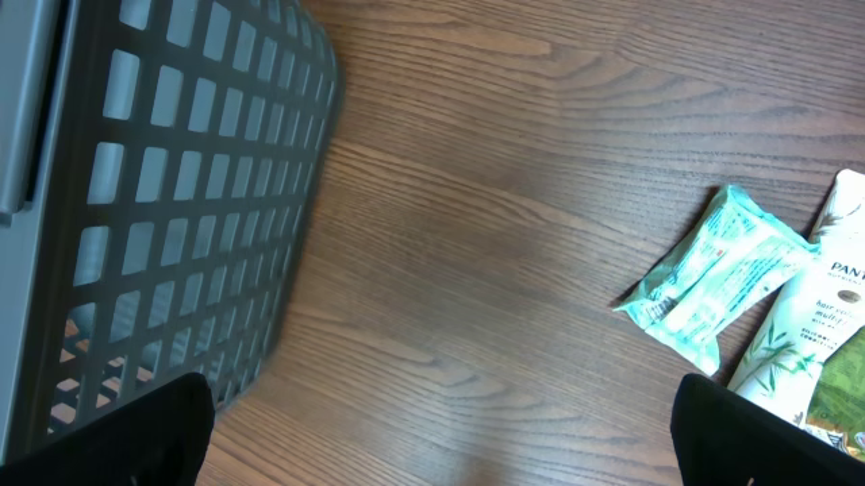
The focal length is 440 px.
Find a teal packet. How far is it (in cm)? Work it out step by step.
Pixel: (739, 254)
Opposite edges: (663, 342), (774, 216)
Size in the image = sqrt((774 - 663)**2 + (342 - 216)**2) = 168 px
True size ~ 11.5 cm
Depth = focal length * true size / size in the image = 440 * 11.5 / 168 = 30.1 cm
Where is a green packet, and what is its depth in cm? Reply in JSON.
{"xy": [835, 409], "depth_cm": 30.4}
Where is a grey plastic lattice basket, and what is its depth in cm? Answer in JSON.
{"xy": [187, 87], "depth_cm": 20.0}
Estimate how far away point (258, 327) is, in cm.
38.5
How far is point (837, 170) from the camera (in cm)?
31.0
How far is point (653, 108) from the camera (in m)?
0.34
